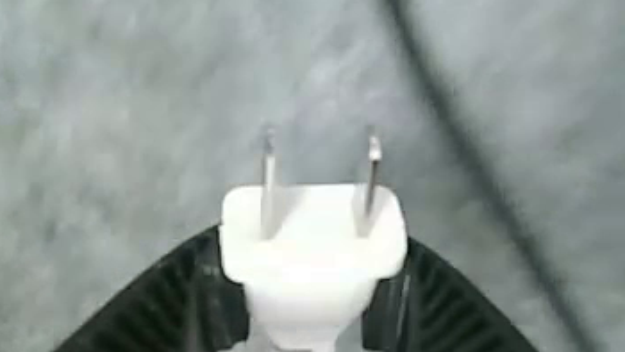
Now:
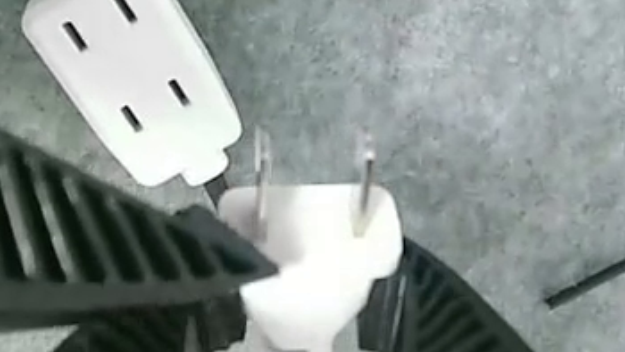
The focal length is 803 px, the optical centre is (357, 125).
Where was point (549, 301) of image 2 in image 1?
out of view
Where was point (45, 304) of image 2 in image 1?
on the gripper
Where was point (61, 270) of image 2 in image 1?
on the gripper
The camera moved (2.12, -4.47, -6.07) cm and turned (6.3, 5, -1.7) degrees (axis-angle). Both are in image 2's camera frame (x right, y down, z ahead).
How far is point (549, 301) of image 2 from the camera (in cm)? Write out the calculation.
In image 1: out of view, so can't triangulate
Depth ≈ 24.2 cm
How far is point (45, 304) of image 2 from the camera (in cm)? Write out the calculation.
In image 1: it moves with the camera, so can't triangulate
Depth ≈ 7.4 cm
